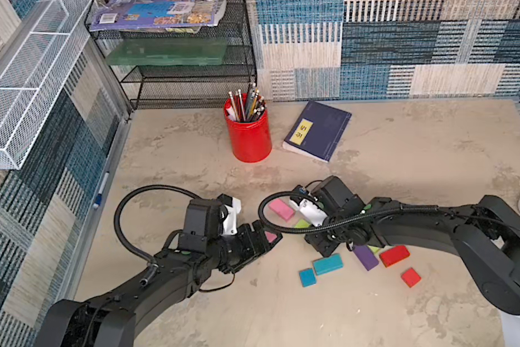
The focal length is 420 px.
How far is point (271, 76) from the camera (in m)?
1.20
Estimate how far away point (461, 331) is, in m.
0.83
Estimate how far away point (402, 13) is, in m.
1.06
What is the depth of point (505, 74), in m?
1.22
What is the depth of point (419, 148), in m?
1.14
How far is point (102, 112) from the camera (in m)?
1.16
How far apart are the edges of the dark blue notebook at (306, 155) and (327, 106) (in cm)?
17.7
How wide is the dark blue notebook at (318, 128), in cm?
15.0
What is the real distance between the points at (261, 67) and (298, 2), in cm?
22.2
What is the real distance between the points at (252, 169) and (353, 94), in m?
0.39
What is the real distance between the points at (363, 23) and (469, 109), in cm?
42.1
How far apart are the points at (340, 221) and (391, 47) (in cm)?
55.5
